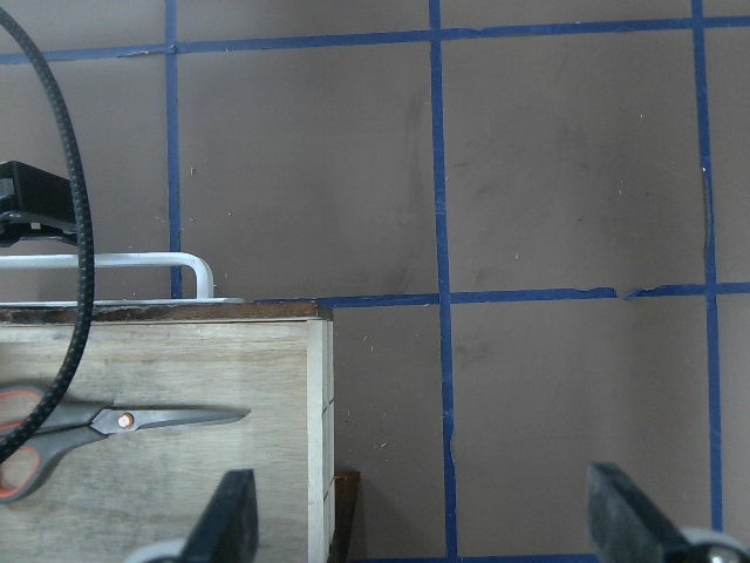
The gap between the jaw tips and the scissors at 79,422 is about 30.0 cm.
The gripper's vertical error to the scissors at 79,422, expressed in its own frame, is 5.8 cm down.
